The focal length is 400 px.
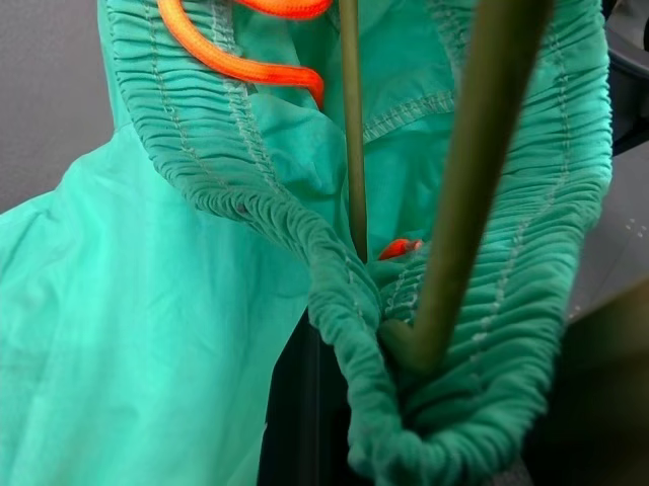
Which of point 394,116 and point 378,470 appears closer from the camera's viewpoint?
point 378,470

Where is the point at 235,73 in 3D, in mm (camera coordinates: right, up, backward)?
(-23, 47, -109)

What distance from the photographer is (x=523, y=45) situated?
5.8 centimetres

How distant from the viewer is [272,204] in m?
0.079

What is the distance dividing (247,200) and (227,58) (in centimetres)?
4.8

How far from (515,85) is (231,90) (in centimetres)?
7.5

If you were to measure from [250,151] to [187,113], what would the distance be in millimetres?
19

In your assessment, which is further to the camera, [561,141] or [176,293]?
[176,293]

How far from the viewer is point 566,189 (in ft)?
0.333

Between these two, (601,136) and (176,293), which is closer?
(601,136)

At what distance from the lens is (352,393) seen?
0.064 m

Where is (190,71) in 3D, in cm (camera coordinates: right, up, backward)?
(-3.5, 4.6, -10.6)

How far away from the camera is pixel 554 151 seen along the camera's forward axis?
113mm

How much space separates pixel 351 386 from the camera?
0.064m

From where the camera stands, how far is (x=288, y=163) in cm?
11.3

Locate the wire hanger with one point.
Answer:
[352, 122]

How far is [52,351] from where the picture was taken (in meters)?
0.188

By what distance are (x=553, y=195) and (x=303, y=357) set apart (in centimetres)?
7.8
